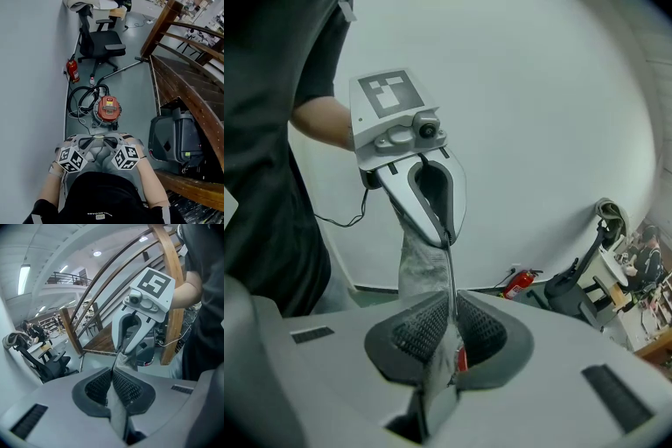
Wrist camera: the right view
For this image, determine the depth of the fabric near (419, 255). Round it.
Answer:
From the lens, the fabric near (419, 255) is about 13 centimeters away.
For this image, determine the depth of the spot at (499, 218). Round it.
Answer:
From the lens, the spot at (499, 218) is about 68 centimeters away.
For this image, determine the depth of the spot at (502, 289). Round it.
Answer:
From the lens, the spot at (502, 289) is about 123 centimeters away.
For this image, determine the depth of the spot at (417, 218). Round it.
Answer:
From the lens, the spot at (417, 218) is about 13 centimeters away.
